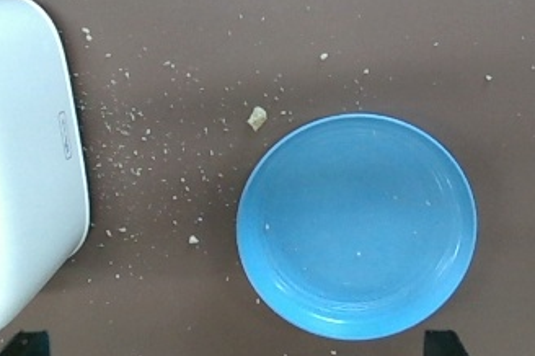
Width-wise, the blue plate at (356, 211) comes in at 198mm.
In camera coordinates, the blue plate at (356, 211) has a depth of 539mm.
